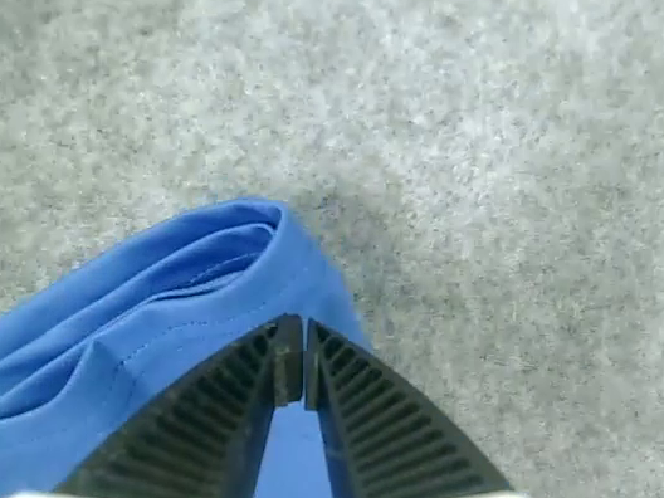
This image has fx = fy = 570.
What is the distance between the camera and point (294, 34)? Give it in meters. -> 0.171 m.
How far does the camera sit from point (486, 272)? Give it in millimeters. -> 199 mm from the camera.
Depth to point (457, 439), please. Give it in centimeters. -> 9.3 cm or so.
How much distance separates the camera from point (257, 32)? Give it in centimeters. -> Close to 16.9 cm.
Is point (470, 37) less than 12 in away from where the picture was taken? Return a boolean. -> True
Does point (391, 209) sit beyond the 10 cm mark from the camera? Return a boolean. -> True
